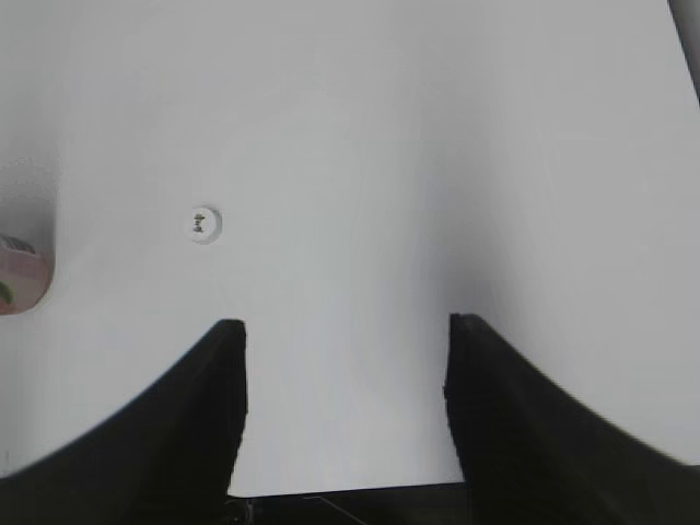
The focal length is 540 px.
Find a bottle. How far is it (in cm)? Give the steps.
Location: (25, 273)
Opposite edges: (25, 243), (25, 310)
Span in pixels = 310 − 243 = 67 px
True span ≈ 5.3 cm
Distance from the camera = focal length × true span ÷ span in pixels = 540 × 5.3 ÷ 67 = 42.7 cm
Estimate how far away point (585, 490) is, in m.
0.061
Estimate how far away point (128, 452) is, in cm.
7.1
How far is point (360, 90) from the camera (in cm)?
44.5
